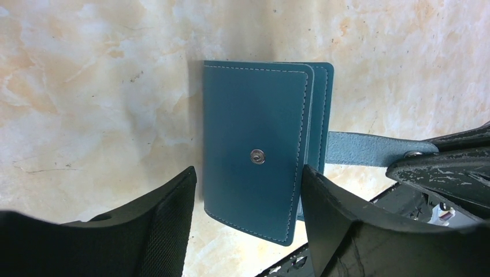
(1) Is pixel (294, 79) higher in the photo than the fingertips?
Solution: Yes
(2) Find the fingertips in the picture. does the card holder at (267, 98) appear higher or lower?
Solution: Higher
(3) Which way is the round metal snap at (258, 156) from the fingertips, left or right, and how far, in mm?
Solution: 5 mm right
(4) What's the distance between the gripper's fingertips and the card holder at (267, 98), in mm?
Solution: About 45 mm
